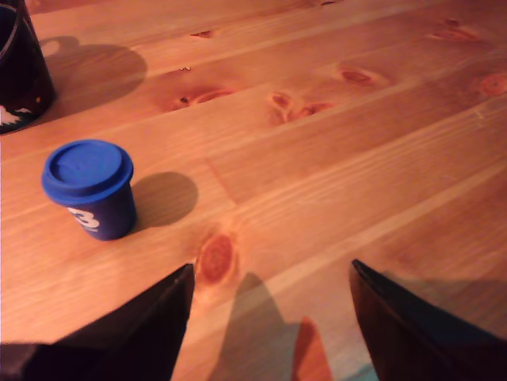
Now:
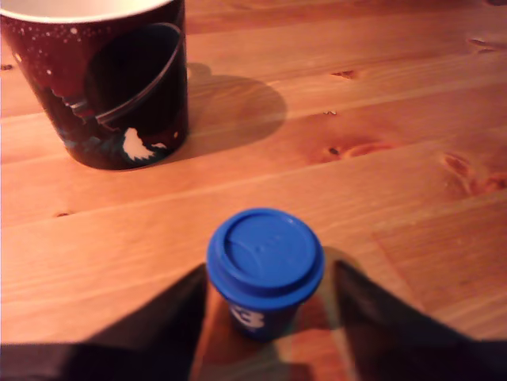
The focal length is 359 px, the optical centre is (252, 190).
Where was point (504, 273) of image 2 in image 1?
[297, 172]
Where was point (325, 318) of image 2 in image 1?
[163, 219]
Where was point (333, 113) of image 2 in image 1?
[188, 68]
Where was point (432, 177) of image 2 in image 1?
[260, 111]
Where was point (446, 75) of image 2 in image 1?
[288, 28]
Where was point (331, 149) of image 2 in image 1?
[182, 99]
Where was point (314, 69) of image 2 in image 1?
[175, 32]
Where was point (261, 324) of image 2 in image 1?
[96, 222]
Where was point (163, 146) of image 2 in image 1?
[27, 111]
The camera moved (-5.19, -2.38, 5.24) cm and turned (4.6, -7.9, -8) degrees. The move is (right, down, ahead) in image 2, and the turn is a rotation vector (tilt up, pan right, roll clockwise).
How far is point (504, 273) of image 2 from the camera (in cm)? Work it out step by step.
Same point in image 1: (297, 172)
Lens distortion: small
With the camera's turn undone = (297, 172) rotated by (-4.6, 7.9, 8) degrees = (348, 211)
Parallax in x = 348 - 504 = -156 px
Pixels from centre = 348 - 252 = 96 px
Depth = (focal length · move right - pixels from centre · move ahead) / parallax = (359 · (-5.19) - 96 · 5.24) / (-156) = (-1863.21 - 503.04) / (-156) = -2366.25 / (-156) = 15.2 cm
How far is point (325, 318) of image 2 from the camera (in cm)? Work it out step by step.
Same point in image 1: (163, 219)
Lens distortion: small
With the camera's turn undone = (163, 219) rotated by (-4.6, 7.9, 8) degrees = (208, 238)
Parallax in x = 208 - 325 = -117 px
Pixels from centre = 208 - 252 = -44 px
Depth = (focal length · move right - pixels from centre · move ahead) / parallax = (359 · (-5.19) - (-44) · 5.24) / (-117) = (-1863.21 - (-230.56)) / (-117) = -1632.65 / (-117) = 14.0 cm
